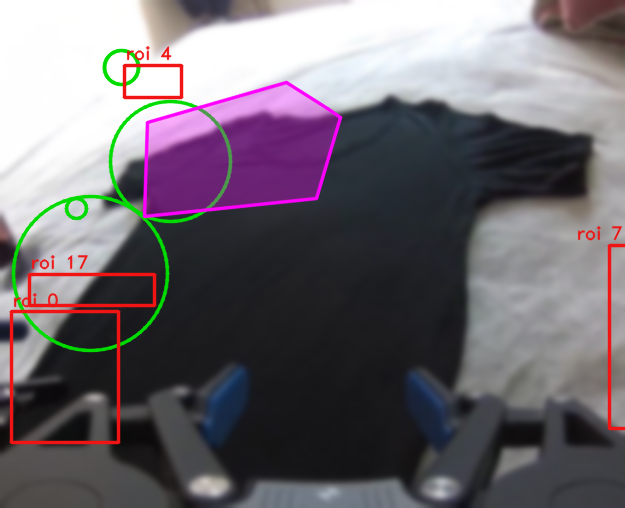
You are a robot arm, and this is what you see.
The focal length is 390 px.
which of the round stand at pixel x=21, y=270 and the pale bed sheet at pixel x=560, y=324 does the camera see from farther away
The round stand.
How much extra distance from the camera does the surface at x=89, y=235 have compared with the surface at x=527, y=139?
~12.2 centimeters.
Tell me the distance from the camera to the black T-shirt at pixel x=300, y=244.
~33.0 centimeters.
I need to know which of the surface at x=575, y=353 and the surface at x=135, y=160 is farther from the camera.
The surface at x=135, y=160.
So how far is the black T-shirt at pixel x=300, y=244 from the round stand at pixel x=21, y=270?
~45.5 centimeters.
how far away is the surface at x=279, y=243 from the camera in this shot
~33.9 centimeters.
